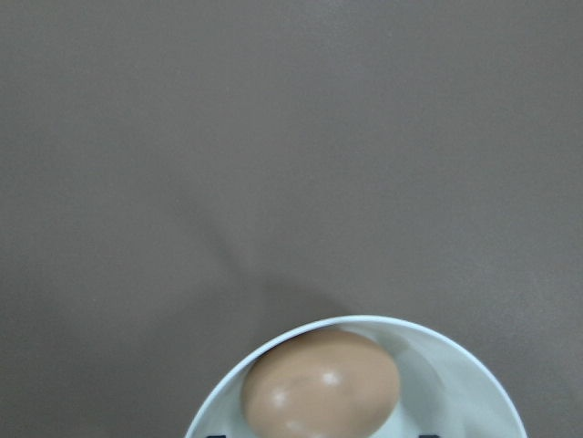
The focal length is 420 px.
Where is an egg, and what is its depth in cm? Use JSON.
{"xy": [326, 383], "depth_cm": 15.2}
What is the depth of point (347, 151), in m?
0.19
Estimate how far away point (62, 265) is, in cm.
17.7
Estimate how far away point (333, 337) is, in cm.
16.5
